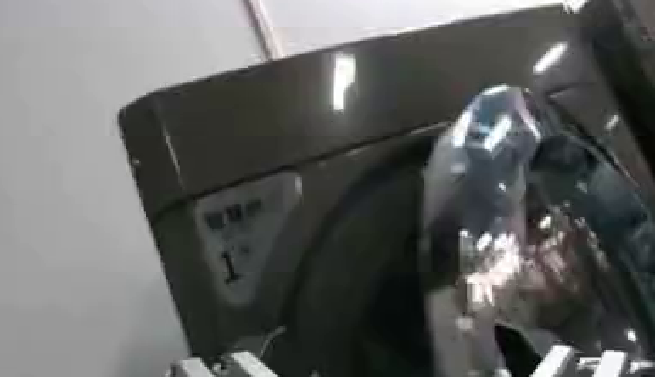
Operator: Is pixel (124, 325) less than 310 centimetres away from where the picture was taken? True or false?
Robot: true
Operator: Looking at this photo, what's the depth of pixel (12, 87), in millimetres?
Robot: 1469
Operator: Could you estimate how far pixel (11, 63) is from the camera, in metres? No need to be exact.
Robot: 1.49
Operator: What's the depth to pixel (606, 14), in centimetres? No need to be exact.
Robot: 87
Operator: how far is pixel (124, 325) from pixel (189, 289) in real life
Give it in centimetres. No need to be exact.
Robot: 85
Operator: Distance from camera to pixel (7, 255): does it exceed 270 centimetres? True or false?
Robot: false
